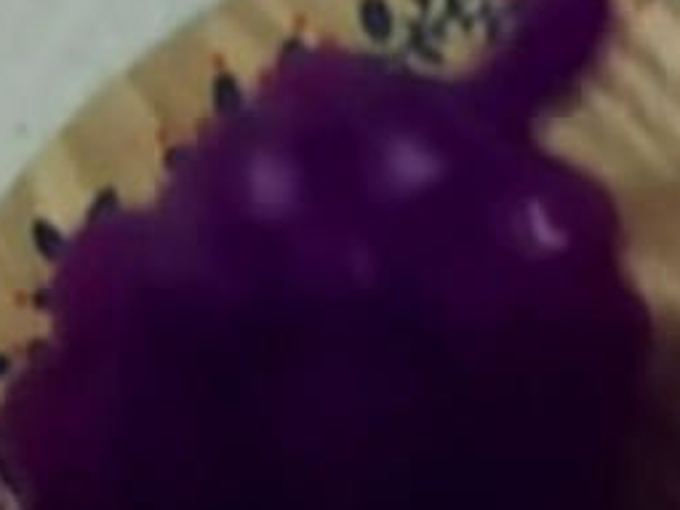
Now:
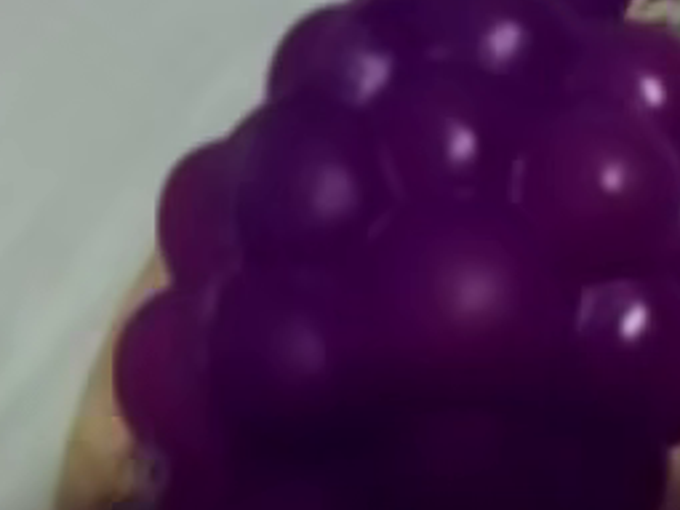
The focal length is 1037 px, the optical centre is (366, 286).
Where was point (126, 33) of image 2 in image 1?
out of view
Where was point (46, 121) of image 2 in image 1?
out of view
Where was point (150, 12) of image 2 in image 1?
out of view
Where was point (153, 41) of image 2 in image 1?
out of view
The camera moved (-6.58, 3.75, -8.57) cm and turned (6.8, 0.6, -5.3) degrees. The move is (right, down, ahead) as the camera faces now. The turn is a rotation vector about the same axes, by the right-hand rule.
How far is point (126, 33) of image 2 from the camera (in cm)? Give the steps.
Same point in image 1: out of view, so can't triangulate
Depth by eye ≈ 28.5 cm
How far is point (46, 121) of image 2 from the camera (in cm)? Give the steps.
Same point in image 1: out of view, so can't triangulate
Depth by eye ≈ 28.7 cm
